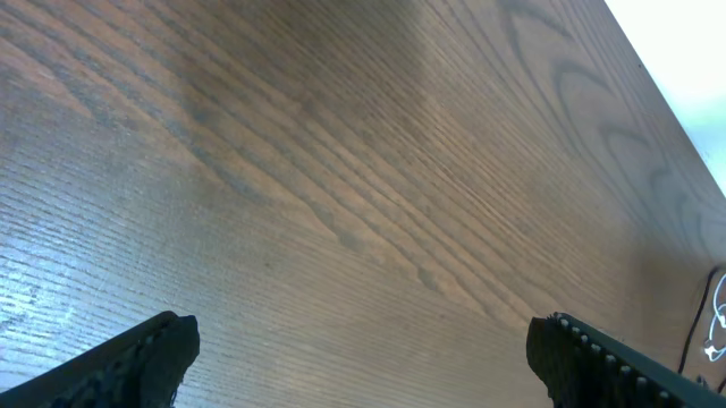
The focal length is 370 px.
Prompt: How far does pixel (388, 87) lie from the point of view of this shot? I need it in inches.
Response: I'd say 10.7 in.

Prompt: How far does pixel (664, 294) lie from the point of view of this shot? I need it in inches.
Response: I'd say 21.2 in.

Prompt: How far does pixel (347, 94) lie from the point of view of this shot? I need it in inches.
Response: I'd say 10.1 in.

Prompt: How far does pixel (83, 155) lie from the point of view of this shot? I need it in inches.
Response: I'd say 7.4 in.

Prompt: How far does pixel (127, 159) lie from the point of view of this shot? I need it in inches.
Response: I'd say 7.8 in.

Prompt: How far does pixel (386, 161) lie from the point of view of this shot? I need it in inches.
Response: I'd say 11.0 in.

